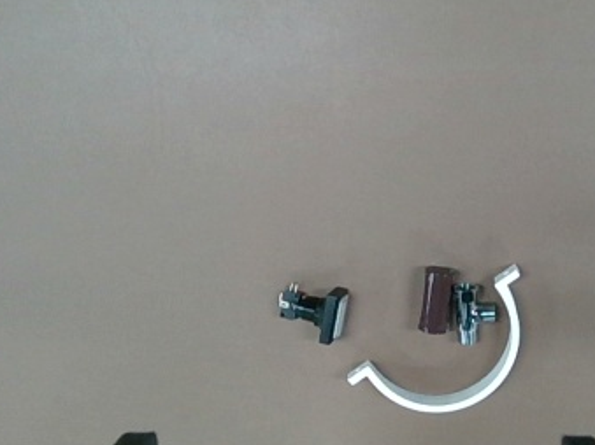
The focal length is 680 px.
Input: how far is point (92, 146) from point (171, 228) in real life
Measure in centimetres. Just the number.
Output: 11.0
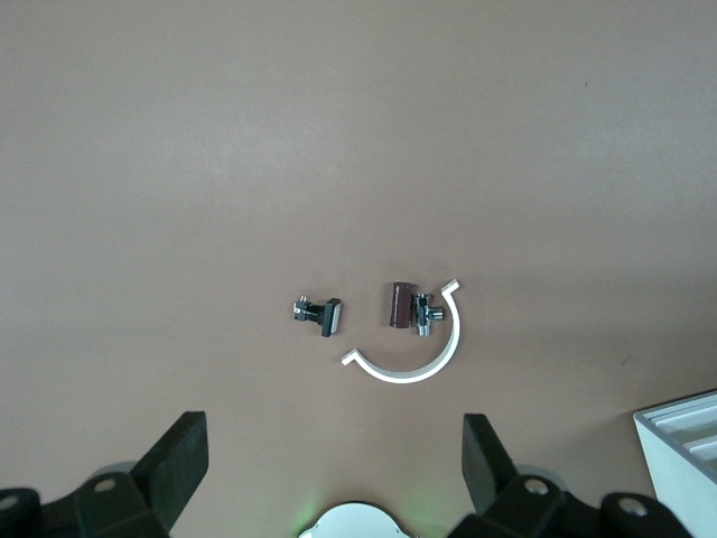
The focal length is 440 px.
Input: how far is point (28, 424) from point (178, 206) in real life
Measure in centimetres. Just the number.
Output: 44.3
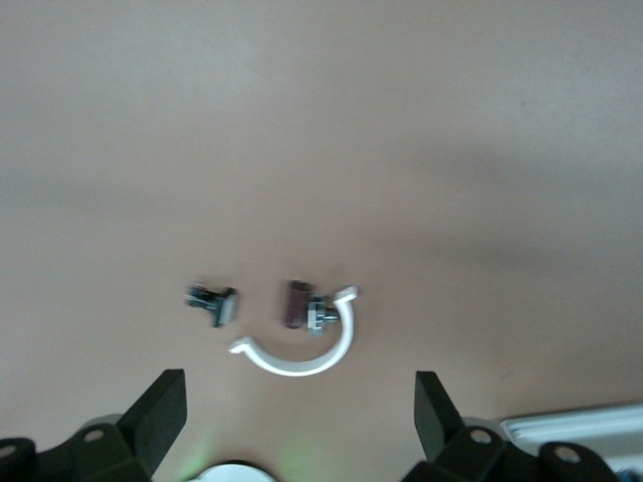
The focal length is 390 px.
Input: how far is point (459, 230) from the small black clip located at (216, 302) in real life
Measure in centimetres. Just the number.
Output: 33.7
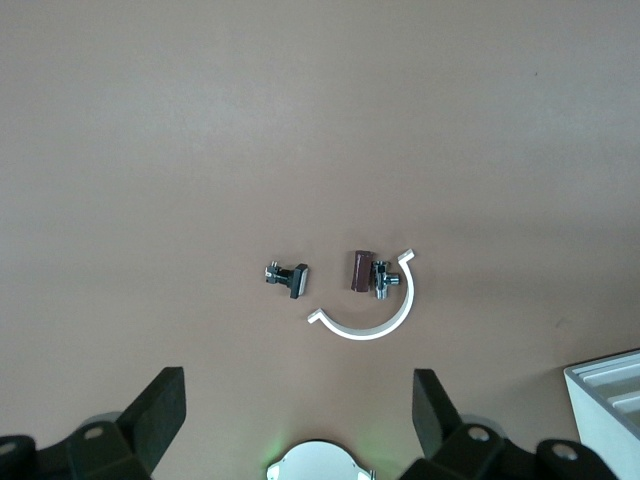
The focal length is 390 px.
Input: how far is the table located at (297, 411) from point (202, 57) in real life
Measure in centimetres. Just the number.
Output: 59.8
